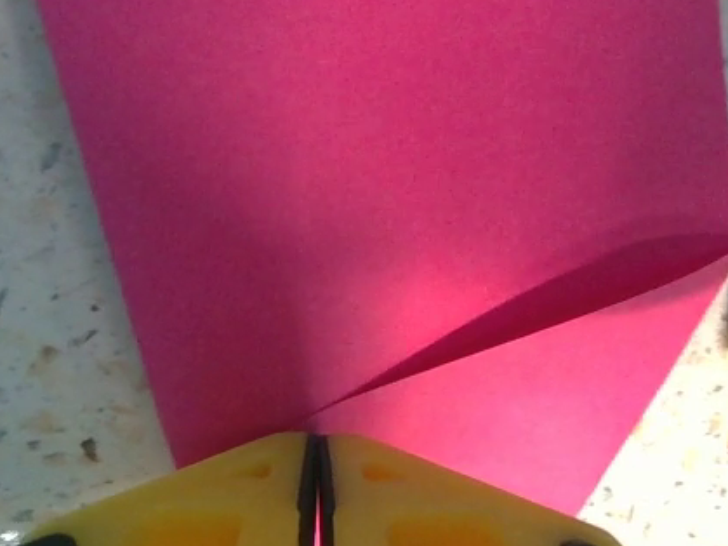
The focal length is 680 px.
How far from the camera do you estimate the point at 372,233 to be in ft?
0.313

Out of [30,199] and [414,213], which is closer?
[30,199]

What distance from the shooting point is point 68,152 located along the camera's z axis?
77 millimetres

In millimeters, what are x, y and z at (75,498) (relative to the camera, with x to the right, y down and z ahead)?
(-39, 30, 90)

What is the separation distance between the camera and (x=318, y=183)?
90mm

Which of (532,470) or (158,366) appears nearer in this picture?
(158,366)

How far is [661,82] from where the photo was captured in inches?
4.27

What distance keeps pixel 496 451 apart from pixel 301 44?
0.240 ft

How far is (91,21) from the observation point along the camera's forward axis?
73mm

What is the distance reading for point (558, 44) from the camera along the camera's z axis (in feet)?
0.323

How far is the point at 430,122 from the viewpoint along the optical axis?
3.70 inches

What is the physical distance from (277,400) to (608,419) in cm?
6.3

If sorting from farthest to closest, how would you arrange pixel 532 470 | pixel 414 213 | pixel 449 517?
1. pixel 532 470
2. pixel 414 213
3. pixel 449 517

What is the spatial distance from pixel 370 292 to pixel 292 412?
0.81 inches

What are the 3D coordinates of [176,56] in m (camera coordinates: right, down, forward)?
(-0.022, -0.026, 0.078)

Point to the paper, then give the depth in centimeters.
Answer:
(362, 61), 8.7 centimeters

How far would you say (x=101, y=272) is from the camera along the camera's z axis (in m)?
0.083
